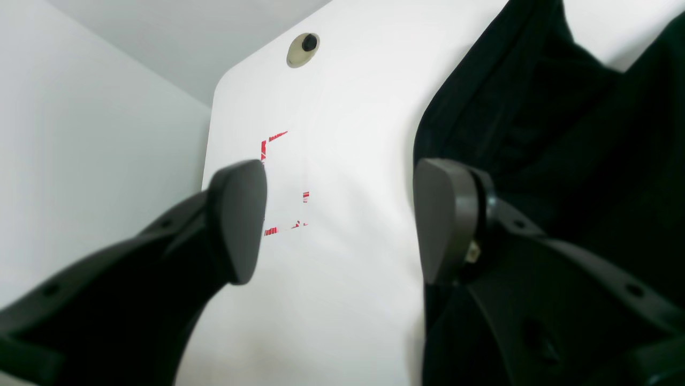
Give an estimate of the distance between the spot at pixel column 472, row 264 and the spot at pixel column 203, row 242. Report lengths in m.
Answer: approximately 0.076 m
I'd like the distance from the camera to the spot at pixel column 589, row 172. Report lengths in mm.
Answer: approximately 209 mm
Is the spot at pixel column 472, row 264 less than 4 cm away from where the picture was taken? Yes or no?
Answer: no
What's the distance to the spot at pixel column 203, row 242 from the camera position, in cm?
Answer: approximately 7.8 cm
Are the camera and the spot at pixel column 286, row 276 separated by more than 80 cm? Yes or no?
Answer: no
